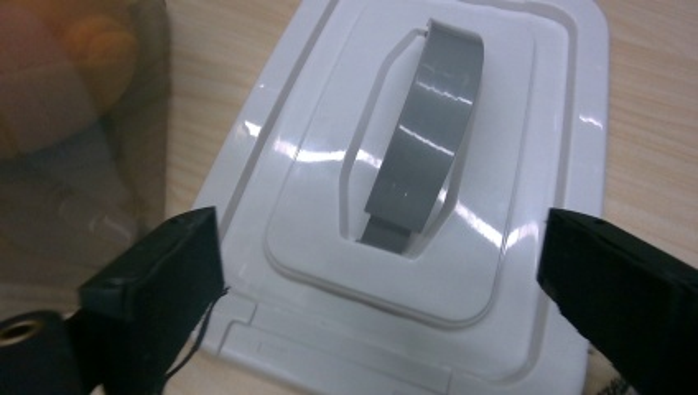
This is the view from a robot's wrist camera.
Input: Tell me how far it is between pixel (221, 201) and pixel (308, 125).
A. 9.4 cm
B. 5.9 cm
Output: B.
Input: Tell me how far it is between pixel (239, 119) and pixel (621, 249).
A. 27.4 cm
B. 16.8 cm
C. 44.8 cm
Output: B.
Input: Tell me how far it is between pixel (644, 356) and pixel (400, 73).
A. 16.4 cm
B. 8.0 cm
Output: A.
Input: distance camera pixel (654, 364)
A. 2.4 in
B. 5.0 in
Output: A.
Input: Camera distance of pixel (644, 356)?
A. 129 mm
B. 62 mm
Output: B.
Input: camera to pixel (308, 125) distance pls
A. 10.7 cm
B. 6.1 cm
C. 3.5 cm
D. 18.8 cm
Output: D.
